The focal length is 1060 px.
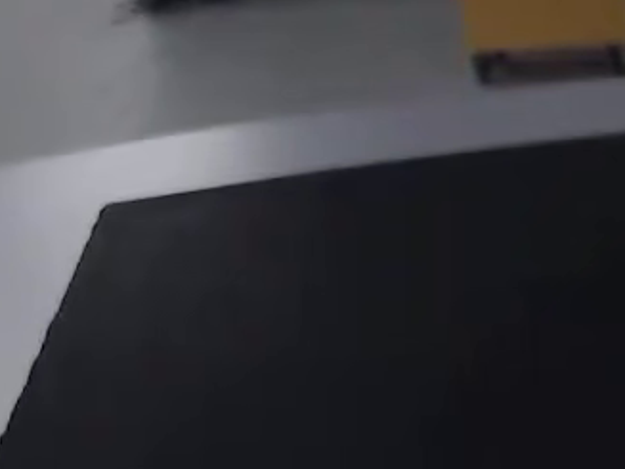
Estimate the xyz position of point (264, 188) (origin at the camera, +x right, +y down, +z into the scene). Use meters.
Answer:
(-0.040, -0.038, 0.884)

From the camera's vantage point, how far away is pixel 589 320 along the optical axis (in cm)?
58.4

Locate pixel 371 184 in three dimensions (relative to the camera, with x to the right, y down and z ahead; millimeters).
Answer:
(48, -40, 850)

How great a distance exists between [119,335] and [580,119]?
0.500 metres

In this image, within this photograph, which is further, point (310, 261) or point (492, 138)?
point (492, 138)

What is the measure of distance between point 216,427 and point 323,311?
135mm

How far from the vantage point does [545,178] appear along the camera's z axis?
0.806 m

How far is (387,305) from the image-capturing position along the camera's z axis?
0.644 metres

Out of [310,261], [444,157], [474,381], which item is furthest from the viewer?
[444,157]

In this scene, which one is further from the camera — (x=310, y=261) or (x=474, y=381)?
(x=310, y=261)

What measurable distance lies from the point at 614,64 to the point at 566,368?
12.043 feet

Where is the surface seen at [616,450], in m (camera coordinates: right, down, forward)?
(0.141, 0.099, 0.465)

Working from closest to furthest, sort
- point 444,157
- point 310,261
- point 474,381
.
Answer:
point 474,381 → point 310,261 → point 444,157

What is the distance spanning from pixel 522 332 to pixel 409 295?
90 mm

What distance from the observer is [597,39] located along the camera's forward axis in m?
3.850

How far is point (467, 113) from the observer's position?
1.012m

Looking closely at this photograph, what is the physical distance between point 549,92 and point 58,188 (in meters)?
0.500

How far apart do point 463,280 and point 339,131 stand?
0.386 m

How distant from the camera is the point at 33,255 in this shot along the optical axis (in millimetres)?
826

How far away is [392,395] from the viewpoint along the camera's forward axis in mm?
544

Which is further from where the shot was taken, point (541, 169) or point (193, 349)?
point (541, 169)

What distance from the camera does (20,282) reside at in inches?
30.64

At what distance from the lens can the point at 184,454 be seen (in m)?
0.520
